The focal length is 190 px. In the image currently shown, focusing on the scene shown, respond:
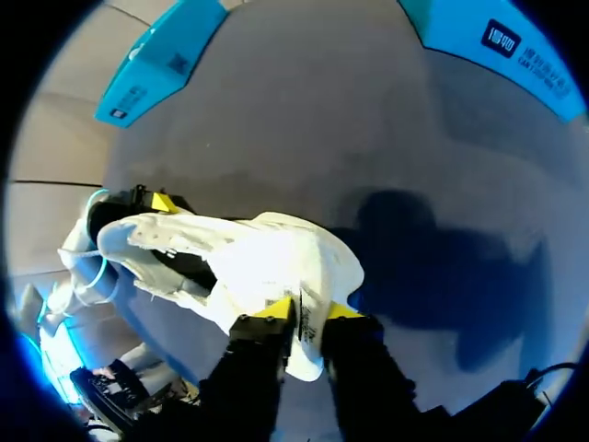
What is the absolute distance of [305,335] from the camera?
94 millimetres

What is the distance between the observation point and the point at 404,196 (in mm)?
157

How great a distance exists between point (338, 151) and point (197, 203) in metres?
0.188

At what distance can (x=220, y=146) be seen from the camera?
0.702 feet

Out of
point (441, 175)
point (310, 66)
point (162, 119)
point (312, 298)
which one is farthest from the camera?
point (162, 119)

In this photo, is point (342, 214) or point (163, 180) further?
point (163, 180)

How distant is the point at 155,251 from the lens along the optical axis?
19.9cm

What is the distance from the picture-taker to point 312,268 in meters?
0.116

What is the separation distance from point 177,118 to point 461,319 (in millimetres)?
501

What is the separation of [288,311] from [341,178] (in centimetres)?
12.6

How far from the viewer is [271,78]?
193 mm

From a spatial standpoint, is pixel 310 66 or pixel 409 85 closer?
pixel 409 85

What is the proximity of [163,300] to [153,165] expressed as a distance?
25.5 centimetres

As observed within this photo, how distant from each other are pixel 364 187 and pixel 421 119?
9.8 centimetres

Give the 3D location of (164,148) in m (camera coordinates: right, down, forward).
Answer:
(-0.256, -0.139, 0.256)

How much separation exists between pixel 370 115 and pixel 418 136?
0.052 meters

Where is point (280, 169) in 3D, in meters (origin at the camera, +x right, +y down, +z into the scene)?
(-0.028, -0.058, 0.191)

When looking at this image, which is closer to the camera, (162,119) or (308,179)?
(308,179)

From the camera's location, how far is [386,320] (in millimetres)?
163

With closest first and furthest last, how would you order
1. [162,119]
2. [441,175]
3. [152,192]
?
[441,175], [152,192], [162,119]

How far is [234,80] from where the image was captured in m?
0.210

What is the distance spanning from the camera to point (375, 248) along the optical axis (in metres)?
0.166

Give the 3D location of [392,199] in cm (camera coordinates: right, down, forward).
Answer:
(7.6, -2.4, 16.1)
